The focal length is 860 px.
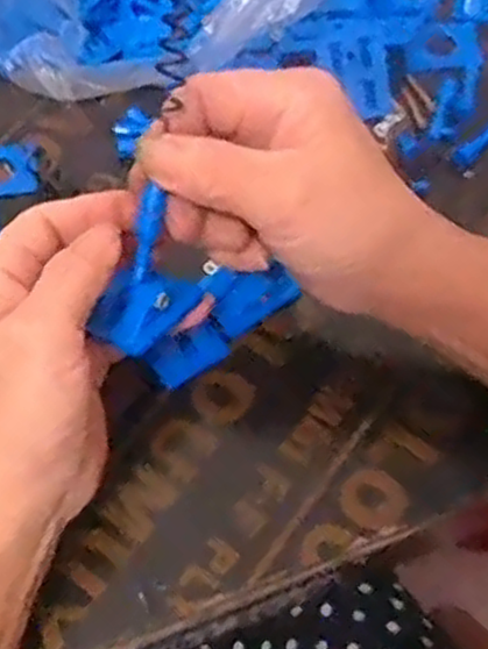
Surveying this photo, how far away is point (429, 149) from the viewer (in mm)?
472

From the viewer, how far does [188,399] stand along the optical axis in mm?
397

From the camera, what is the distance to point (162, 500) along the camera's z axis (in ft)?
1.241

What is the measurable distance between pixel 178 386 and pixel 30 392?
12.4 centimetres

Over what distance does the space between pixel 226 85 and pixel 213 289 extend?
0.107m

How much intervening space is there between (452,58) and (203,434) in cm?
25.4

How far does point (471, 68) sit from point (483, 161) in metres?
0.057

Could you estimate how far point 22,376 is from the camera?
0.917 ft

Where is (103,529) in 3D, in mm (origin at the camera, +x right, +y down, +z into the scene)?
(-62, 90, 367)

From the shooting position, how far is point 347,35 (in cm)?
48.0

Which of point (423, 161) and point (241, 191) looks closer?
point (241, 191)

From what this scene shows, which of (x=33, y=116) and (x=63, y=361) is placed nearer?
(x=63, y=361)

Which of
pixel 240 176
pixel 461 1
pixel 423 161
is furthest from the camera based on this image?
pixel 461 1

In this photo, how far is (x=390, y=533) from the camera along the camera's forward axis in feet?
1.227

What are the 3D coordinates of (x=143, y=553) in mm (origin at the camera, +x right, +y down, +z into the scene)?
(-44, 100, 367)

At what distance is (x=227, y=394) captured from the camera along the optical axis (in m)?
0.399

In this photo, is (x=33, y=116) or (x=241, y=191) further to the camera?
(x=33, y=116)

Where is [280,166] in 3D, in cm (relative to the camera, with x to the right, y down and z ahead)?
(1.2, -5.6, 31.5)

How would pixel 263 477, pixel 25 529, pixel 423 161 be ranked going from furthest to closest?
1. pixel 423 161
2. pixel 263 477
3. pixel 25 529

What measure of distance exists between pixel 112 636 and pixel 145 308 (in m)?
0.140

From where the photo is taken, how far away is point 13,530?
0.921 feet

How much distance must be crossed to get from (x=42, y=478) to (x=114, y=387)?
112 mm

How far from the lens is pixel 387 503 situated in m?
0.380
